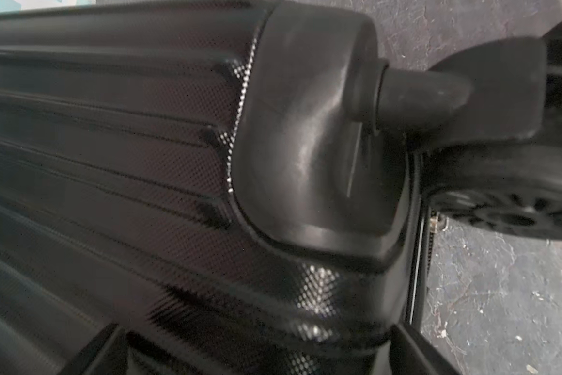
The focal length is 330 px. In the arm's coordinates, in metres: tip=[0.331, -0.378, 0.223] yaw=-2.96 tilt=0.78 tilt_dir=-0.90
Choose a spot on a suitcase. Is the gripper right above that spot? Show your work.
Suitcase: pixel (136, 274)
Where the gripper would land: (254, 343)
Gap right in the picture ≈ -0.040 m
Gap up in the picture ≈ 0.017 m
Picture right, in the arm's axes = (cos(yaw), sin(yaw)) = (cos(-2.96), sin(-2.96)) = (-0.984, -0.181)
Picture up, in the arm's axes = (-sin(yaw), cos(yaw)) = (0.181, -0.984)
Move = gap right × picture right + gap up × picture up = -0.040 × (-0.984, -0.181) + 0.017 × (0.181, -0.984) = (0.042, -0.009) m
Target = tip + move = (0.331, -0.378) + (0.042, -0.009) = (0.373, -0.387) m
Distance to move = √(0.042² + (-0.009)²) = 0.043 m
Lined up (within 0.02 m)? 0.043 ≥ 0.02, so no
